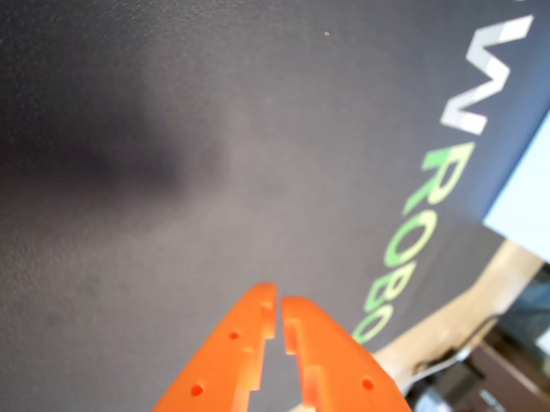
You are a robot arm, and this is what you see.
the spot at <430, 218> depth from viewpoint: 0.268m
3D distance between the spot at <490, 116> and the spot at <430, 218>: 0.127m
the spot at <41, 280> to the spot at <204, 217> straight line: 0.085m
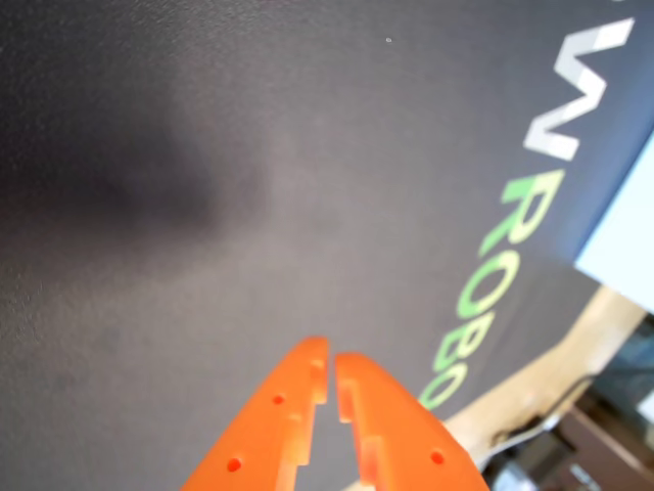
the spot at <293, 264> depth from viewpoint: 0.146m
3D distance between the spot at <179, 456> and the spot at <293, 264>: 0.160m
the spot at <244, 42> to the spot at <540, 188> straight line: 0.269m
